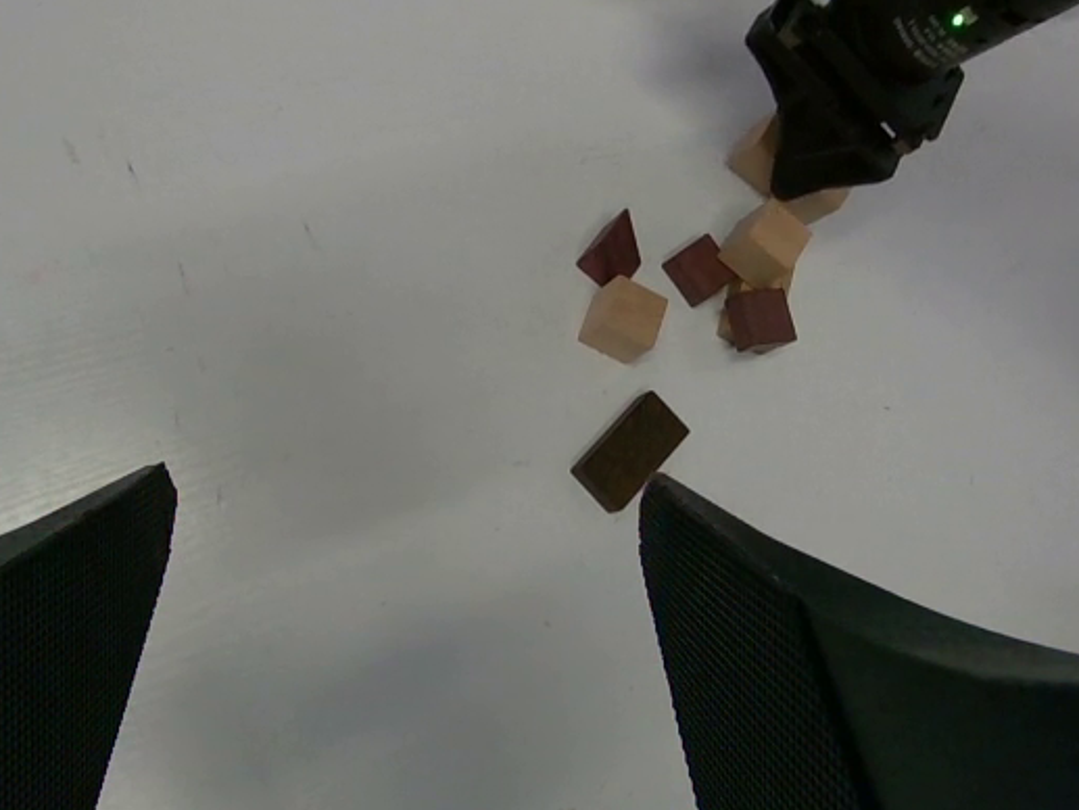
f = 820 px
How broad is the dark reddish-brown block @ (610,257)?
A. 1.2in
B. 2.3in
A
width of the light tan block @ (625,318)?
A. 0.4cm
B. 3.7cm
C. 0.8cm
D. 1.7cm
B
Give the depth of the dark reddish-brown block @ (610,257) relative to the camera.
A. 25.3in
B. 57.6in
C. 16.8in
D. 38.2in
C
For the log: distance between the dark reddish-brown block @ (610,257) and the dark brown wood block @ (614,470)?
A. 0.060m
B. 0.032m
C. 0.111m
C
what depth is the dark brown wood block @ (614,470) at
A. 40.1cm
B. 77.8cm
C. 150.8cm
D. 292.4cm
A
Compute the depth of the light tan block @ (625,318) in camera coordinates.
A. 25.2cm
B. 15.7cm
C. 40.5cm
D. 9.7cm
C
